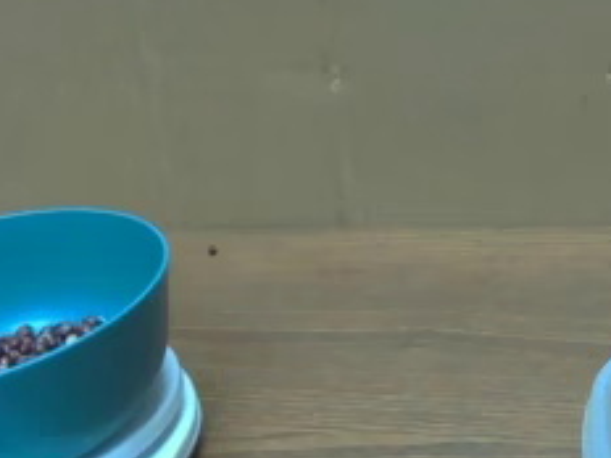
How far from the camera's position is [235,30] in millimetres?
623

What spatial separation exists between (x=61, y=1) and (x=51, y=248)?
0.881 feet

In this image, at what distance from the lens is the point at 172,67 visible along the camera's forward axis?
65.0 centimetres

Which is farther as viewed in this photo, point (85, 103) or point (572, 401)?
point (85, 103)

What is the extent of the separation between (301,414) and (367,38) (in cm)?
27.9

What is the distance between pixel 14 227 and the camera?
458mm

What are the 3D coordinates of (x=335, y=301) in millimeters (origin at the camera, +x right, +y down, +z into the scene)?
(21, 47, 550)

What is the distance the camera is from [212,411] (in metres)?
0.456

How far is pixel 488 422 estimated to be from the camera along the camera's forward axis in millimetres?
415

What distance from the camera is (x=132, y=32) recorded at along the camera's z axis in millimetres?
649

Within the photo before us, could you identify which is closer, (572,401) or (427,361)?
(572,401)

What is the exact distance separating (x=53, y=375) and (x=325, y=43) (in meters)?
0.356

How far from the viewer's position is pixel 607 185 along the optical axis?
58.6 centimetres

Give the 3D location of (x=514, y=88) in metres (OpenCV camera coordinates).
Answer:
(0.145, -0.097, 0.578)

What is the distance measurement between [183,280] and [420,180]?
0.606 feet

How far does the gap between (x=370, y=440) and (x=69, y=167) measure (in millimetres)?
400

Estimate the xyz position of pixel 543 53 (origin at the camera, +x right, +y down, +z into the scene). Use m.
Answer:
(0.161, -0.117, 0.563)

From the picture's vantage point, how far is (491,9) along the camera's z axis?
1.845 feet

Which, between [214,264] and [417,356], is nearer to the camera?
[417,356]

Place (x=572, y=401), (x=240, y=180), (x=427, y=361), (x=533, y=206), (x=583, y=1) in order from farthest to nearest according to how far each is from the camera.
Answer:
(x=240, y=180), (x=533, y=206), (x=583, y=1), (x=427, y=361), (x=572, y=401)

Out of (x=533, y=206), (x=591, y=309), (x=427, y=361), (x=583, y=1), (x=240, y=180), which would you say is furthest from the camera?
(x=240, y=180)

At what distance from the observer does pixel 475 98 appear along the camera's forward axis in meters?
0.590

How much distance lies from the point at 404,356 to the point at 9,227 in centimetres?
22.1
